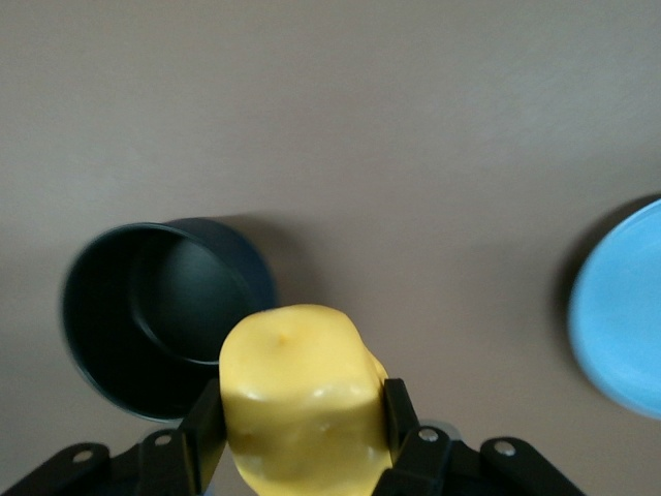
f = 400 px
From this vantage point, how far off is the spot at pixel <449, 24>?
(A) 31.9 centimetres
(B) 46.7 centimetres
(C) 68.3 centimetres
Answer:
A
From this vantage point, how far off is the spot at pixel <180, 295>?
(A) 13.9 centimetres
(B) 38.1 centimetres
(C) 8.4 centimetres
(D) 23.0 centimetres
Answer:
B
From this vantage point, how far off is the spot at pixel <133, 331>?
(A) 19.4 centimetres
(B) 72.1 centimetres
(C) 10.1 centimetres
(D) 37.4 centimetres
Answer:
D
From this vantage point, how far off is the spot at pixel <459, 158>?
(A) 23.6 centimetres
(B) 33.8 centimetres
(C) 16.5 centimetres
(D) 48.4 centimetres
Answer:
B
